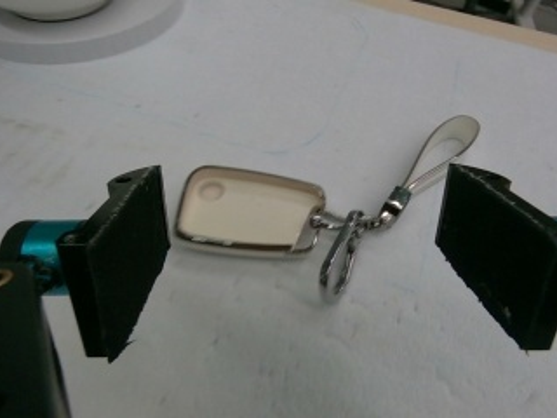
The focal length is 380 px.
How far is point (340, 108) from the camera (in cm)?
24.2
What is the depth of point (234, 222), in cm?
17.2
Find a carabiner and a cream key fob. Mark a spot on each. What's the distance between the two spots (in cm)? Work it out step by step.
Carabiner: at (340, 253), depth ≈ 16.4 cm
Cream key fob: at (248, 213), depth ≈ 17.5 cm
Difference in the image plane ≈ 4.4 cm
Depth difference = 17.5 − 16.4 = 1.1 cm
Distance = √(difference in the image plane² + depth difference²) = √(4.4² + 1.1²) = 4.5 cm
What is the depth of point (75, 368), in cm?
14.5
